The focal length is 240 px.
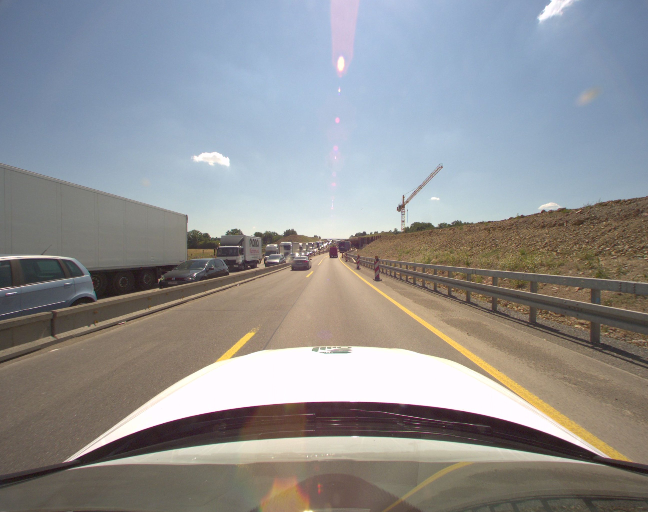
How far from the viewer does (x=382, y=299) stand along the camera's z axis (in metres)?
8.56

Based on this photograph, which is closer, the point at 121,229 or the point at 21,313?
the point at 21,313

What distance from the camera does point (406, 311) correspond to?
6.73 metres

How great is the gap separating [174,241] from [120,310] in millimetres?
8686

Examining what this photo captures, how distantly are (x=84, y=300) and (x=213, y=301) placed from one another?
325cm

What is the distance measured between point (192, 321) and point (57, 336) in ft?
7.11

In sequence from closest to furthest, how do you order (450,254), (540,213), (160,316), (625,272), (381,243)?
(160,316)
(625,272)
(540,213)
(450,254)
(381,243)

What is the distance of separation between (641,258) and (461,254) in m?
10.4

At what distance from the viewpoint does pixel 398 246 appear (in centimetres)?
4099

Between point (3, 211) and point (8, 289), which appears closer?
point (8, 289)

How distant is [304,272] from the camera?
71.3 feet

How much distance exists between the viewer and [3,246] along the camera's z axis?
6.35 m

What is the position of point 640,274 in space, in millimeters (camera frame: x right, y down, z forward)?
(10094, 623, 7834)

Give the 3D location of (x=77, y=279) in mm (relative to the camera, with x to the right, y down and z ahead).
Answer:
(-5713, 550, 5514)

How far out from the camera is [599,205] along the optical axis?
13638mm

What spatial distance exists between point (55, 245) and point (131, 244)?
290 centimetres

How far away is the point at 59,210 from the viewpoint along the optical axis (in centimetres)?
769

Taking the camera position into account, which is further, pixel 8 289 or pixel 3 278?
pixel 3 278

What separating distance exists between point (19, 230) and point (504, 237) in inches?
963

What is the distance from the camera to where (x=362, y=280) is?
1492 centimetres

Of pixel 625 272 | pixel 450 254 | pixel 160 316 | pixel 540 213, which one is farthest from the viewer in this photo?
pixel 450 254

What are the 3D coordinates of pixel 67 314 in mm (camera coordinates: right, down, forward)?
(-4910, 1114, 4567)

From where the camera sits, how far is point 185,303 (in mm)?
8039
